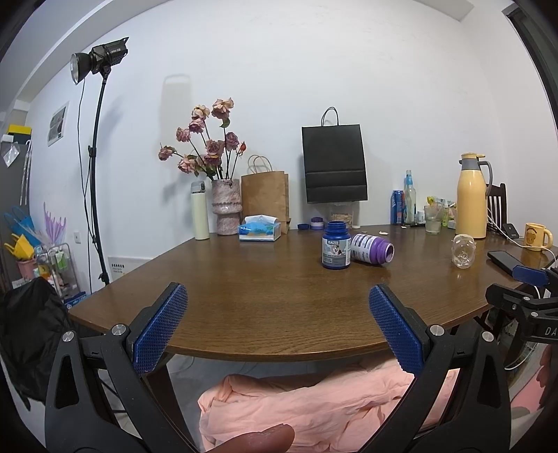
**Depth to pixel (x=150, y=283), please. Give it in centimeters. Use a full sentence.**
From the viewpoint of this photo, pixel (x=150, y=283) is 38.8 cm away.

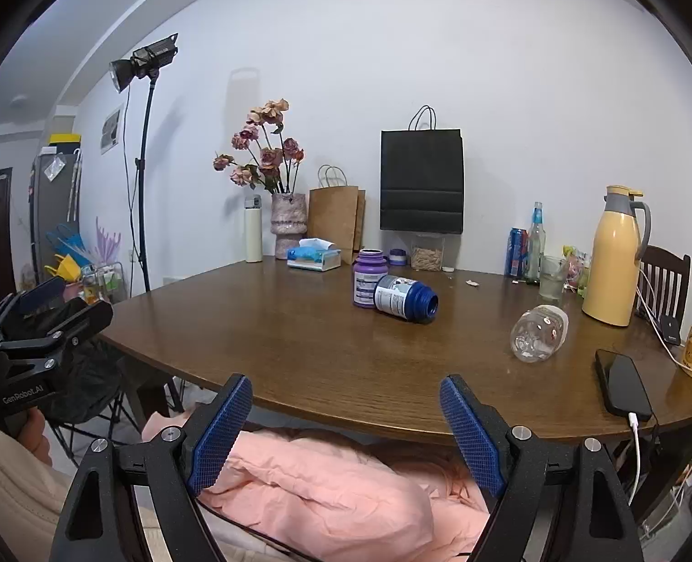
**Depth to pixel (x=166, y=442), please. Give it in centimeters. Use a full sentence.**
From the viewpoint of this photo, pixel (x=166, y=442) is 5.9 cm away.

